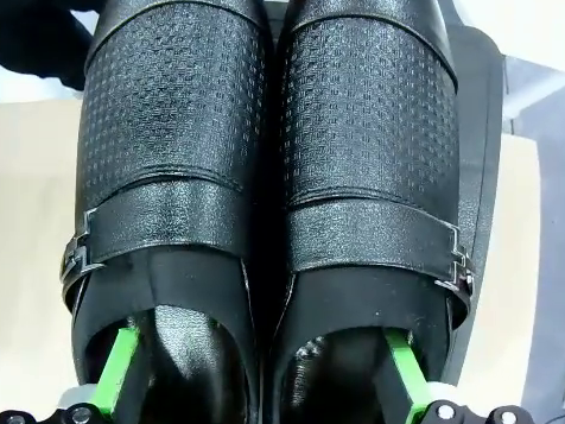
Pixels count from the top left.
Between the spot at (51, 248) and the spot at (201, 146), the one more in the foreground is the spot at (201, 146).
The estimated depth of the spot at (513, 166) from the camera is 32.9cm.
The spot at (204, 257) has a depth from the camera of 11.2cm.
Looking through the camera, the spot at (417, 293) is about 10.9cm away.
